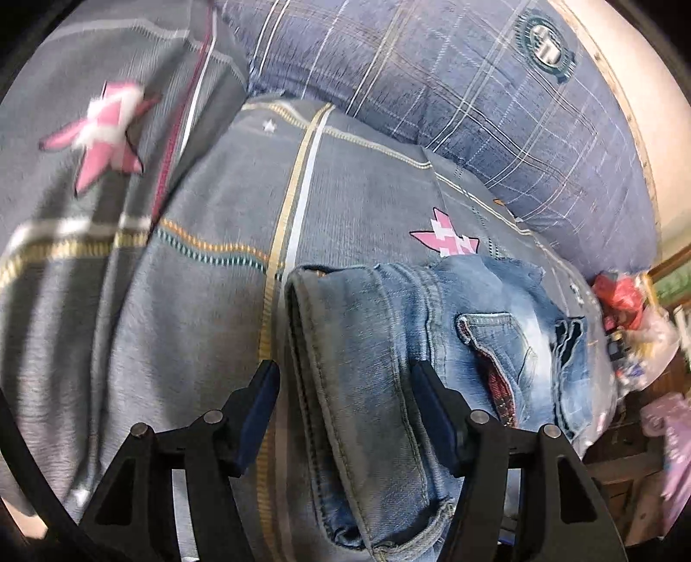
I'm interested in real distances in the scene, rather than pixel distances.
Between point x=549, y=273 and point x=351, y=244, what's the distance? 39.9cm
Between point x=402, y=221 and point x=351, y=118, what's the distance? 20.2cm
Between point x=432, y=109 and point x=437, y=164, what's the distance? 9.0cm
distance from camera to point x=351, y=118? 31.2cm
